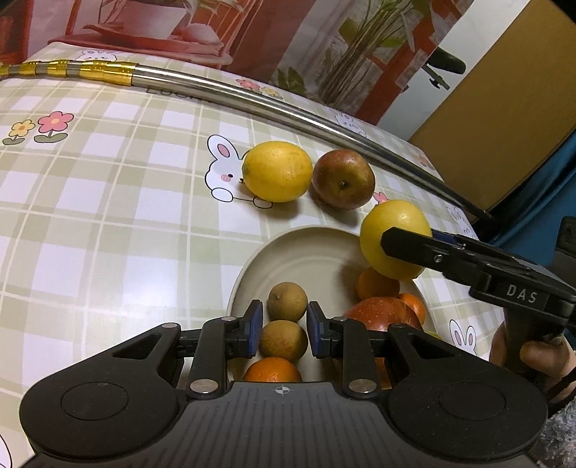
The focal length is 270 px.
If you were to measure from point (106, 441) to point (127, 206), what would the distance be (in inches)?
6.95

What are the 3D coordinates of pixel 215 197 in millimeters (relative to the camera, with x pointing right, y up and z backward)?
(-57, 38, -221)

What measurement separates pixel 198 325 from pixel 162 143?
6.85 inches

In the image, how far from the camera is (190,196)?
210mm

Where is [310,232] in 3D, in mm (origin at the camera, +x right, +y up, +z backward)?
(22, 8, -213)

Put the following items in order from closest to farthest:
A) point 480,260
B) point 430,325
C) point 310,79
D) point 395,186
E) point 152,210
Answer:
1. point 480,260
2. point 152,210
3. point 430,325
4. point 395,186
5. point 310,79

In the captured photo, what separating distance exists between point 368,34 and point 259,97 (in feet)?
1.569

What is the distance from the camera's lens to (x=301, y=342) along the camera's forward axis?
5.87 inches

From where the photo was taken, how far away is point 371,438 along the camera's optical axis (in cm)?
4.2

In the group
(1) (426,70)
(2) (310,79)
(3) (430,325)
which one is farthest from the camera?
(1) (426,70)

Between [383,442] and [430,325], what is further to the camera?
[430,325]

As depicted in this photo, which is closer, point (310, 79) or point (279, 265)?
point (279, 265)

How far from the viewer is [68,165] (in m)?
0.165

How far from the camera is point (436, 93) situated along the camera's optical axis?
87.5 centimetres

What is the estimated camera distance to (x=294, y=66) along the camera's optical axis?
1.927 ft

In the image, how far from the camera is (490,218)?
59.8 centimetres

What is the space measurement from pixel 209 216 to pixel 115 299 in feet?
0.324

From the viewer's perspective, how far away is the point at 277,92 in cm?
42.3

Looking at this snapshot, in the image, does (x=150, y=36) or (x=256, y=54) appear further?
(x=256, y=54)

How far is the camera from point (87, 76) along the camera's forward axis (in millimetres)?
218

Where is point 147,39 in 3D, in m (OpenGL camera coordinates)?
(-0.303, 0.456, -0.414)

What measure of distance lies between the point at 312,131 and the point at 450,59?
2.745ft

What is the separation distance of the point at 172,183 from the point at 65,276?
117 millimetres
